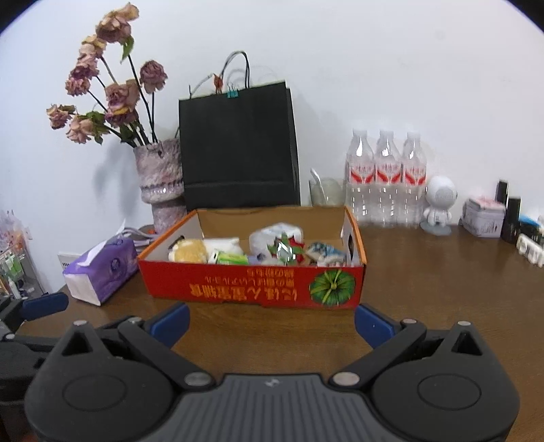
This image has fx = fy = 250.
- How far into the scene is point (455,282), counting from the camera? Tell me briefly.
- Maybe 13.4 inches.
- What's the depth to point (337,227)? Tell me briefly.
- Roughly 19.9 inches from the viewpoint.
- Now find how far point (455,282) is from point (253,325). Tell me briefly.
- About 13.1 inches apart.
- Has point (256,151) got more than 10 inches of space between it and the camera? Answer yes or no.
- yes
